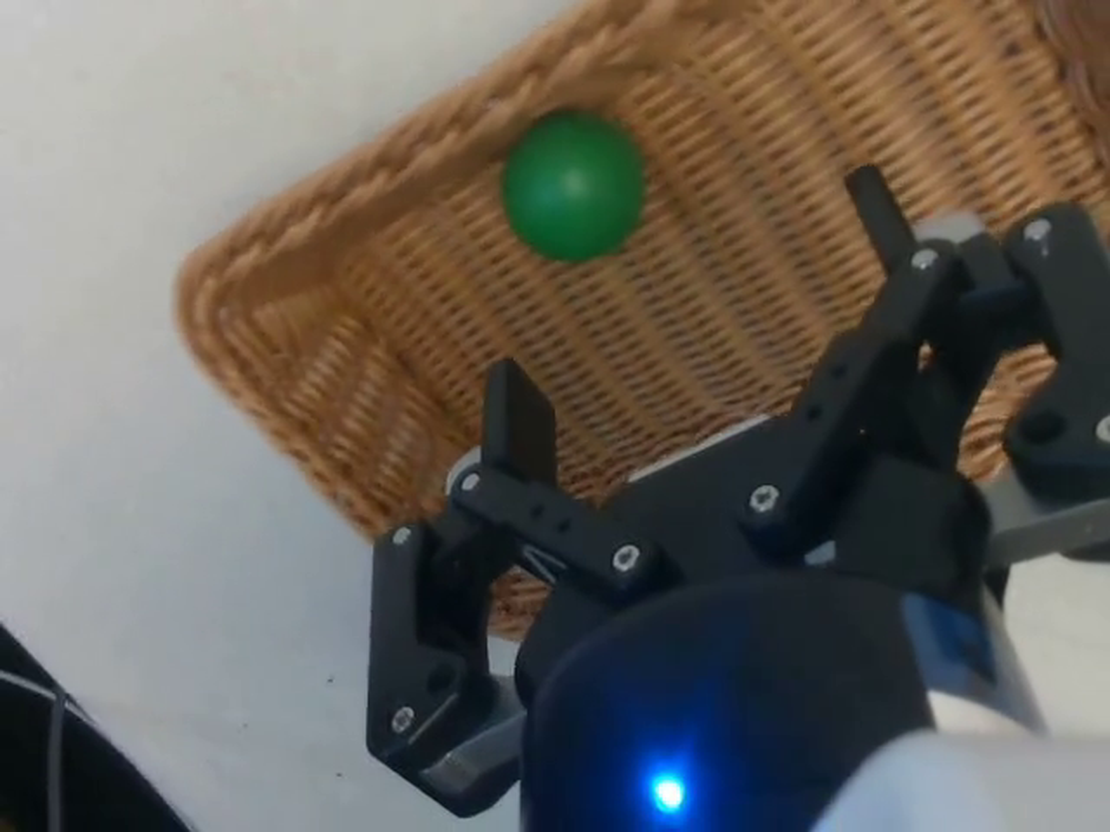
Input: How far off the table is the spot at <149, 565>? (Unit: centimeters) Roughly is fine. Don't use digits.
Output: zero centimetres
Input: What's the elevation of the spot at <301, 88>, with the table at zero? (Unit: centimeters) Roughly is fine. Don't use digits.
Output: zero centimetres
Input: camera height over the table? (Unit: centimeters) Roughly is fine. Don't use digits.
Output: thirty-three centimetres
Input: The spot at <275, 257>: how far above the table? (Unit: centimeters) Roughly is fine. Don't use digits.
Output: six centimetres
